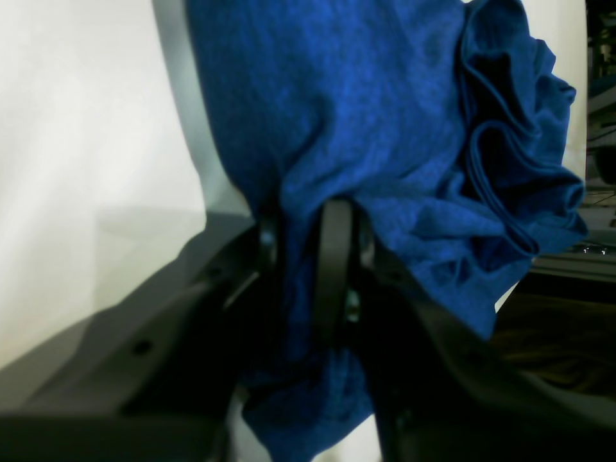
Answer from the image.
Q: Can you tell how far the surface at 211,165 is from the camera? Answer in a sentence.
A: In camera coordinates, the surface at 211,165 has a depth of 109 mm.
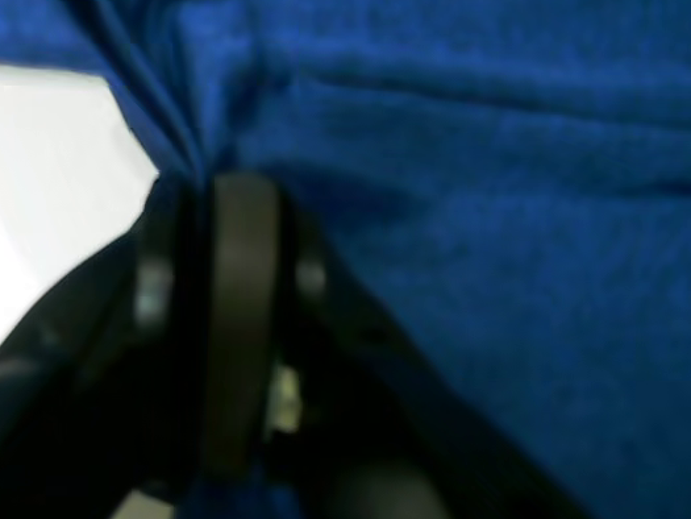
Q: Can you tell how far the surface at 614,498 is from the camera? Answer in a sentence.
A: In camera coordinates, the surface at 614,498 has a depth of 161 mm.
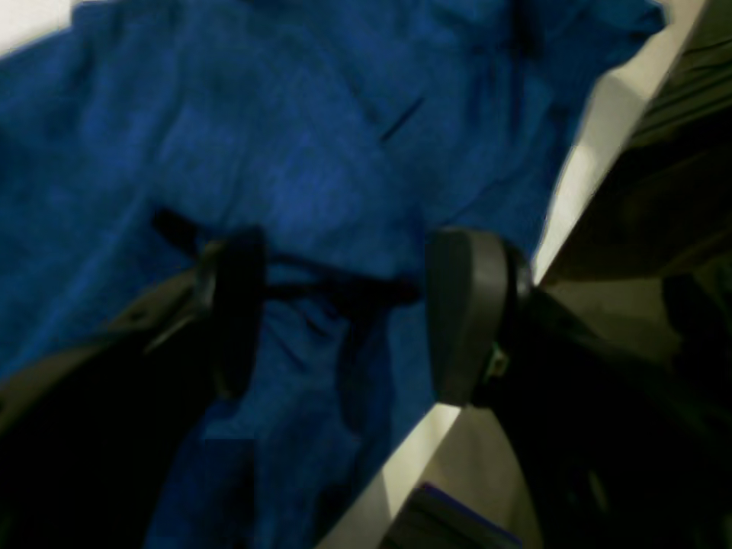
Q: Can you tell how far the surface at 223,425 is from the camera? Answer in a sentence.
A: In camera coordinates, the surface at 223,425 has a depth of 146 mm.
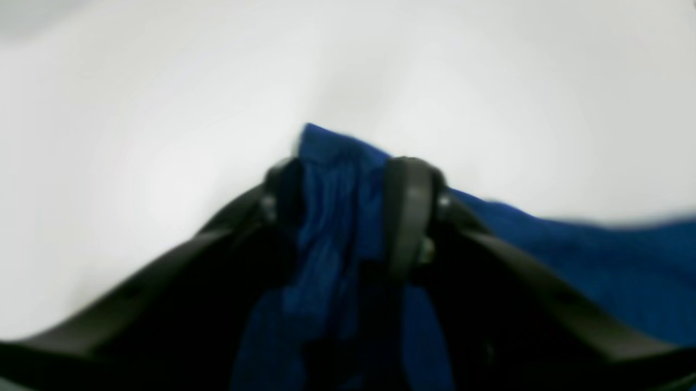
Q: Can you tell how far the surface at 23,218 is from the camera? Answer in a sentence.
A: In camera coordinates, the surface at 23,218 has a depth of 95 mm.
